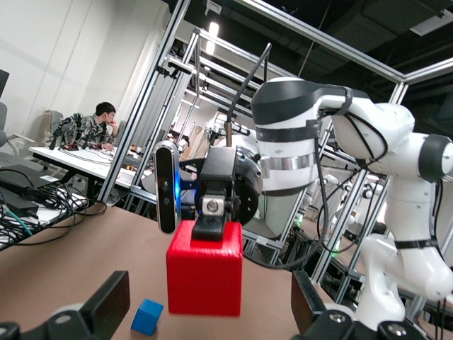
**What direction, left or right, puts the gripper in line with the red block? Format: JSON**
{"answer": "left"}

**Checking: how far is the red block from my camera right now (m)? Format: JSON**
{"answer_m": 0.231}

